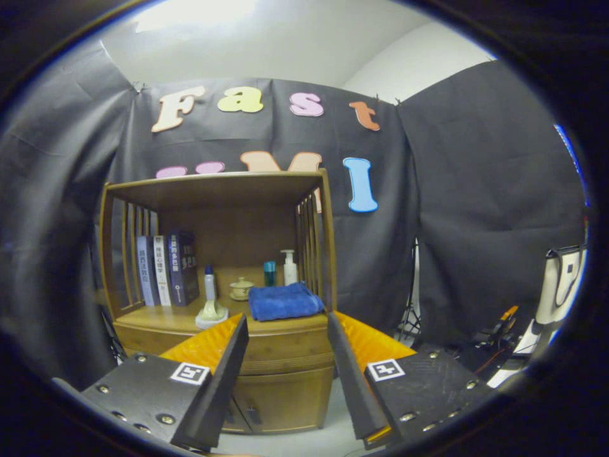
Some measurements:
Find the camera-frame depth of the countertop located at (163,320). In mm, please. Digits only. 375
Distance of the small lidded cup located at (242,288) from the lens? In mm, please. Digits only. 602
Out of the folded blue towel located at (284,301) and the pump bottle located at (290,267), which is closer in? folded blue towel
